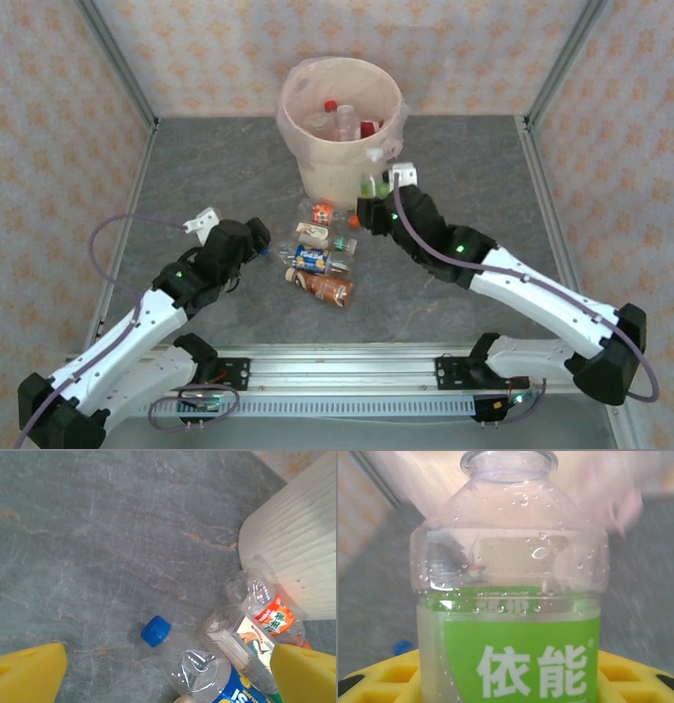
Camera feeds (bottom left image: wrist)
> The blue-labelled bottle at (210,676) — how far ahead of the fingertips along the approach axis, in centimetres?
7.2
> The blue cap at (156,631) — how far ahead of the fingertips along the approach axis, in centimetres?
9.2
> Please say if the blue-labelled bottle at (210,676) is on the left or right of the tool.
right
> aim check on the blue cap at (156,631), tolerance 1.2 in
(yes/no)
No.
